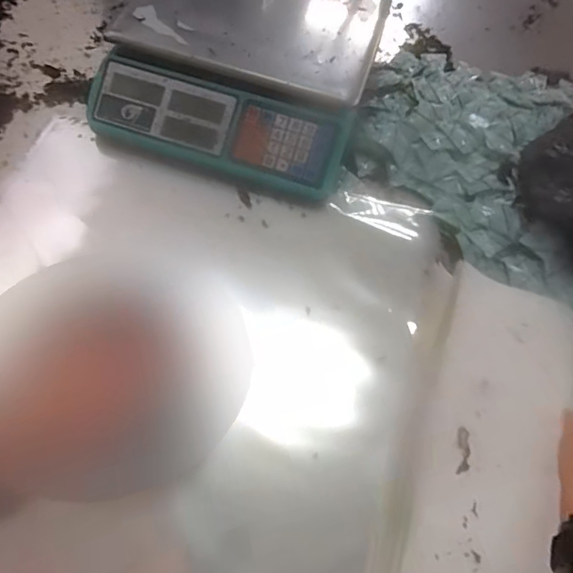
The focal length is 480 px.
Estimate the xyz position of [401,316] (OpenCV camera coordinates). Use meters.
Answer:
(0.126, 0.029, 0.542)

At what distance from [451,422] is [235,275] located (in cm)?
26.4

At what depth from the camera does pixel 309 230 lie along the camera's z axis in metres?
0.581

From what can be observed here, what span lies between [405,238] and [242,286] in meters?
0.204

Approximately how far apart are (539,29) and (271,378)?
0.741 metres

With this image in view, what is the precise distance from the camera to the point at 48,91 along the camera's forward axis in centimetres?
63.1

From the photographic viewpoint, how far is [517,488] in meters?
0.458

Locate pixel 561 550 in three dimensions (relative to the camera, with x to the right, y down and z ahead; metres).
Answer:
(0.177, 0.166, 0.343)

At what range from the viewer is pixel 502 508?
45.2cm

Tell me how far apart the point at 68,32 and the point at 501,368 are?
2.419ft

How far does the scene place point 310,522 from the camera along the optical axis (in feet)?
1.505

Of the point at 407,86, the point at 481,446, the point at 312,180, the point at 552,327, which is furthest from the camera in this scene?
the point at 407,86

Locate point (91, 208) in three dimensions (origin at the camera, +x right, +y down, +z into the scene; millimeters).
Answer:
(-236, -97, 565)

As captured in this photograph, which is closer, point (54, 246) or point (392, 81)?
point (54, 246)

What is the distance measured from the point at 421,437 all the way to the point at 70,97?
599 mm

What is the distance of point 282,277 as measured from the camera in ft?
1.816

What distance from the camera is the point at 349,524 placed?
1.499ft

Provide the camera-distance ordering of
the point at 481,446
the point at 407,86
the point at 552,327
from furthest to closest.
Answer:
1. the point at 407,86
2. the point at 552,327
3. the point at 481,446

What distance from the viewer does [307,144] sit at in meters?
0.563

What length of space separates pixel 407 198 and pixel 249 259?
0.215m

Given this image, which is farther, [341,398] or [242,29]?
[242,29]

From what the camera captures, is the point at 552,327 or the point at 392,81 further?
the point at 392,81

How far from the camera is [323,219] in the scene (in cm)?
58.5
